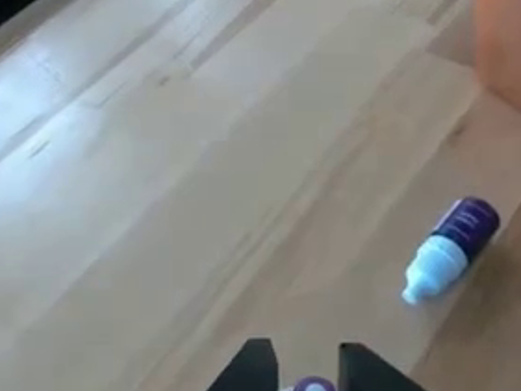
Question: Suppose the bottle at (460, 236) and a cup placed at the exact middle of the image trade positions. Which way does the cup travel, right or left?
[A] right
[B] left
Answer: [A]

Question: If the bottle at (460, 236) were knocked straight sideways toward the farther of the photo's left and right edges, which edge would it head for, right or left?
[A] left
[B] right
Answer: [A]

